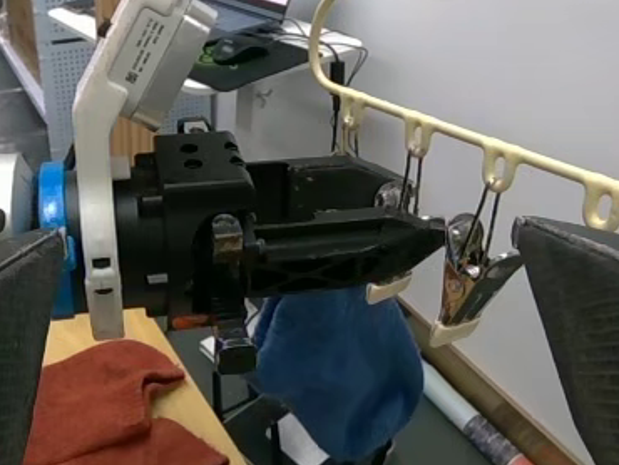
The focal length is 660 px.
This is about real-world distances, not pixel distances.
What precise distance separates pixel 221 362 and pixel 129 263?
0.136ft

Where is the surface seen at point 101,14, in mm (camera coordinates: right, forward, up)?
(-154, 460, 161)

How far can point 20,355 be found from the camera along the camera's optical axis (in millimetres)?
84

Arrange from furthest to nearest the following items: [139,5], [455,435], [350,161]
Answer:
[455,435], [350,161], [139,5]

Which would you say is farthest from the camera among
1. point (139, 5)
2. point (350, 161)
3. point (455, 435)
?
point (455, 435)

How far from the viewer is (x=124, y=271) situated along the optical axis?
197 mm

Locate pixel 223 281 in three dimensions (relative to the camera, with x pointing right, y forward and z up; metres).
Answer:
(-0.027, 0.204, -0.015)

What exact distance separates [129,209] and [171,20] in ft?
0.190

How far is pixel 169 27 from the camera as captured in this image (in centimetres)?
17.9

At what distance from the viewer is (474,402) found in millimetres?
1231

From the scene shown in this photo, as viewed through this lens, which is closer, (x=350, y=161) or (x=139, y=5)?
(x=139, y=5)

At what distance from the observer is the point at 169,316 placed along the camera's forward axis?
0.209 m

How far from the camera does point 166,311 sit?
210 millimetres

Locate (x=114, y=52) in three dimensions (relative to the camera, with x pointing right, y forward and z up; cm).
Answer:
(-5.5, 17.7, 5.1)

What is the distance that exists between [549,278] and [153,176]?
13.6 centimetres

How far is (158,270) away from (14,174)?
0.053m

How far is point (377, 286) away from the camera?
9.41 inches

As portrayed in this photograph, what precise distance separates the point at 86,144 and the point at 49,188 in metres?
0.023

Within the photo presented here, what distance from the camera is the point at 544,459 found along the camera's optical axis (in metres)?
1.130

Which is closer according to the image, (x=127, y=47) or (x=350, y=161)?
(x=127, y=47)

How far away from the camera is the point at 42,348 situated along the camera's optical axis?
0.095m

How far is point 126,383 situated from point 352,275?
0.242 metres
